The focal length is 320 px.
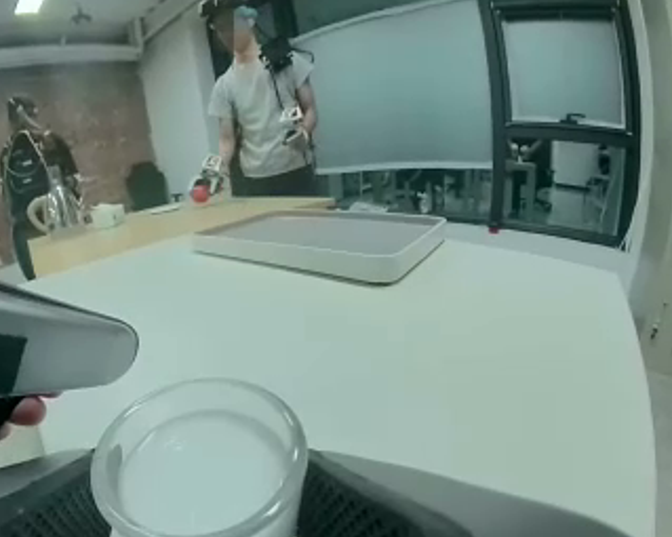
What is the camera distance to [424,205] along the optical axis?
2426 millimetres

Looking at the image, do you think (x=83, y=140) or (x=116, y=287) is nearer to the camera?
(x=116, y=287)

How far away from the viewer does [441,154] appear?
248.9 centimetres

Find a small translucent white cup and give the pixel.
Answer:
(203, 493)

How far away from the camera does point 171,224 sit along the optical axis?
2.978 ft

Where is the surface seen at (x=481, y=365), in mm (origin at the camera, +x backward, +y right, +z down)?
(-241, 110, 68)

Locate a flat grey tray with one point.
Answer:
[321, 245]

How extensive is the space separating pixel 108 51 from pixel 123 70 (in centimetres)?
43.0

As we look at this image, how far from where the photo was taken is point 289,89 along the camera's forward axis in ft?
4.56

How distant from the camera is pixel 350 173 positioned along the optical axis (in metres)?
2.89

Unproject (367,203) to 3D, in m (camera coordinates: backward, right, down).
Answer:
(-2.906, 0.282, -0.561)

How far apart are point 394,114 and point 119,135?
120.89 inches

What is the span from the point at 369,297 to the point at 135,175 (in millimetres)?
4037

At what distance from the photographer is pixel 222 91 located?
1.34m

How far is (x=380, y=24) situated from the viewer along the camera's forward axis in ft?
7.63

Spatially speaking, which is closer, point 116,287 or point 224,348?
point 224,348

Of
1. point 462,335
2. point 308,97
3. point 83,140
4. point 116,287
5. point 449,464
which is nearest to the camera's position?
point 449,464

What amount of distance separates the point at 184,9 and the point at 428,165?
2.75m

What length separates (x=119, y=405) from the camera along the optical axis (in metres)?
0.17
